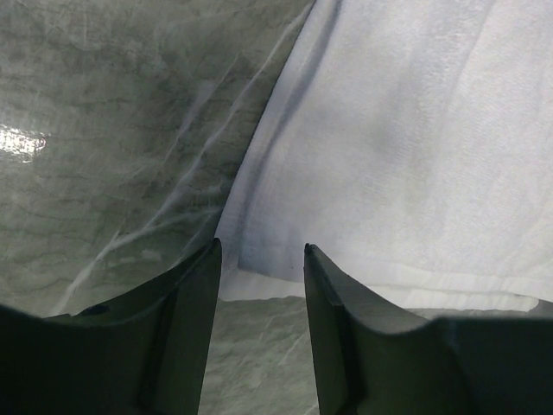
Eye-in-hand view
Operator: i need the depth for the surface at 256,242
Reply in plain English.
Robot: About 16.7 cm.
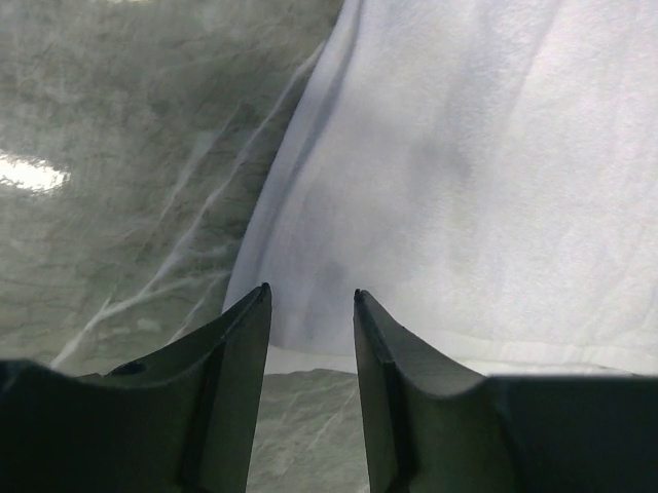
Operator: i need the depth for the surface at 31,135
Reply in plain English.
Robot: About 11.6 cm.
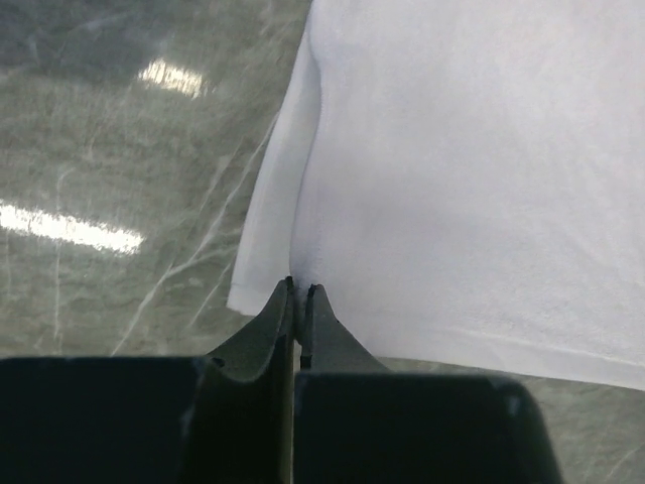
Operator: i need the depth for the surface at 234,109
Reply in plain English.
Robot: About 21.8 cm.
